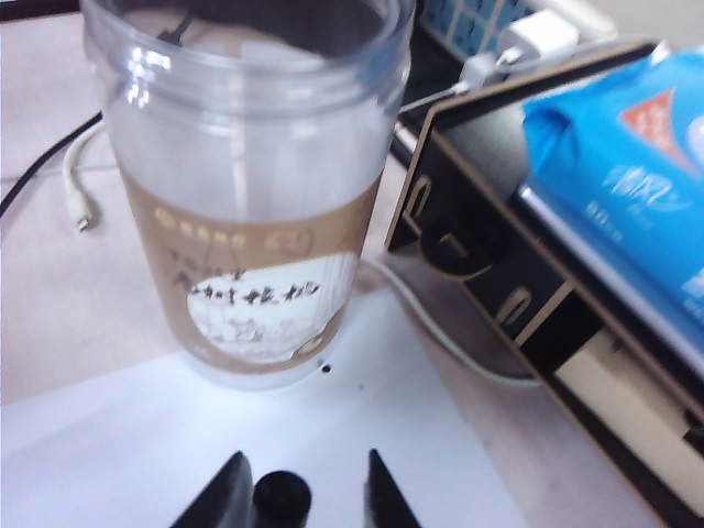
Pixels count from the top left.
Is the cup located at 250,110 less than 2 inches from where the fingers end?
no
